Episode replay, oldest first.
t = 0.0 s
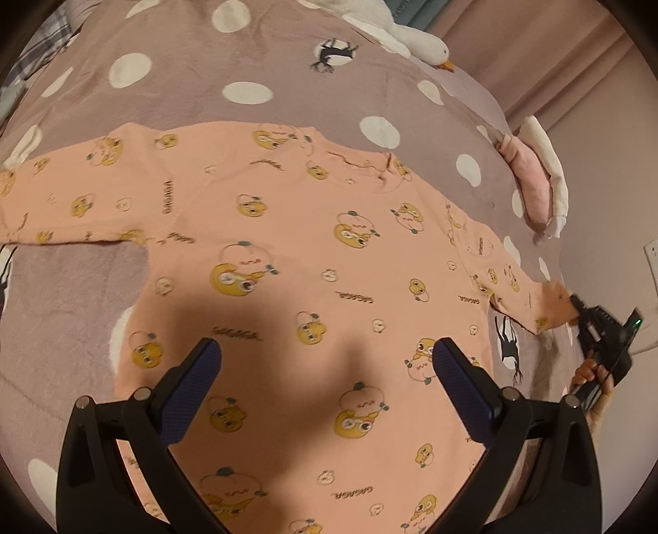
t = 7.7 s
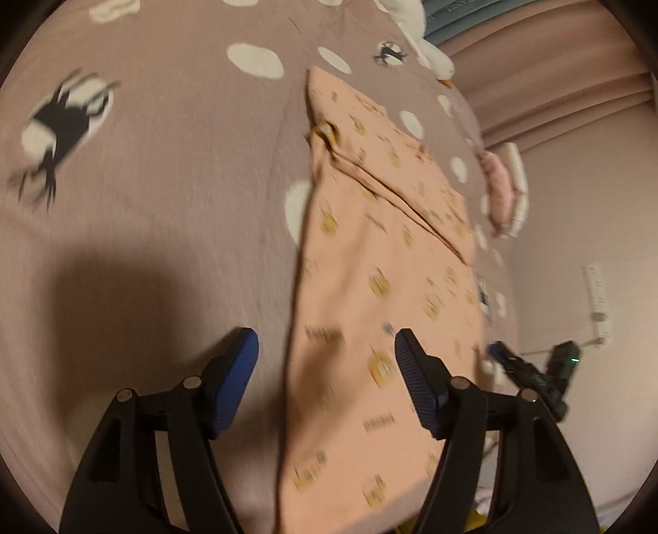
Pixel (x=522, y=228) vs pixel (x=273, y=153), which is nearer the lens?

pixel (x=273, y=153)

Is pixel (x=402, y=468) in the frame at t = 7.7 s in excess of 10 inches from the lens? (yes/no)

No

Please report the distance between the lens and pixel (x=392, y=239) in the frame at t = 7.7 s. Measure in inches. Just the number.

9

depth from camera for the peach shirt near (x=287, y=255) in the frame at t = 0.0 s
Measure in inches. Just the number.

8

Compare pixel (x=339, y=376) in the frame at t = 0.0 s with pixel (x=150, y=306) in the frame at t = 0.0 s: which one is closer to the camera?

pixel (x=150, y=306) in the frame at t = 0.0 s

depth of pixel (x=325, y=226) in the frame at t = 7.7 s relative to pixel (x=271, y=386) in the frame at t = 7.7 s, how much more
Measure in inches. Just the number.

2

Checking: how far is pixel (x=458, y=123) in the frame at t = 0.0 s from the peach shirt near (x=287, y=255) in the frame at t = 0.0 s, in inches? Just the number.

18

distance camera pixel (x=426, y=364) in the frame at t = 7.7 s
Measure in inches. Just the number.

3

